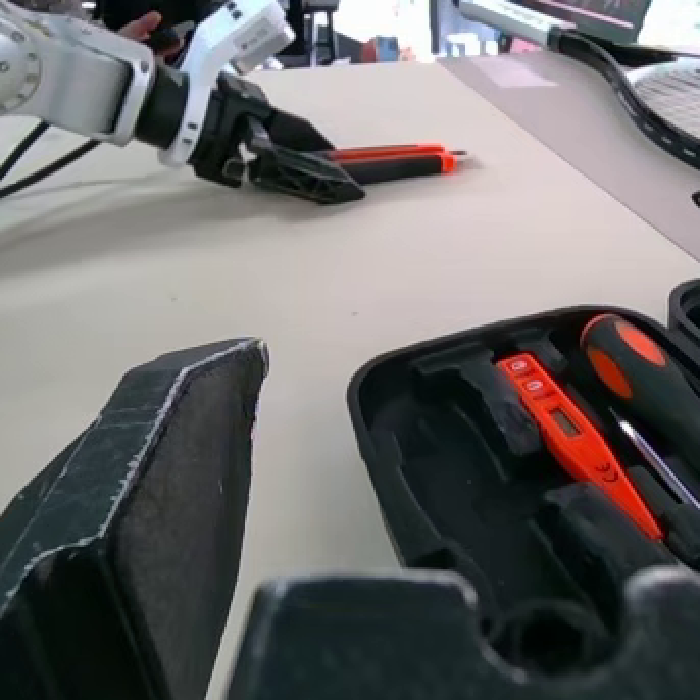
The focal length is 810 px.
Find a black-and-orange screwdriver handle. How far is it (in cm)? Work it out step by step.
Pixel: (576, 439)
Opposite edges: (561, 465), (601, 433)
Apparent size = sqrt((601 - 561)**2 + (465 - 433)**2) = 51 px
True size ~ 1.9 cm
Distance from the camera = focal length * true size / apparent size = 810 * 1.9 / 51 = 30.2 cm
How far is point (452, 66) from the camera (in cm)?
81.1
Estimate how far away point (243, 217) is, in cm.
49.5
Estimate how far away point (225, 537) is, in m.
0.083
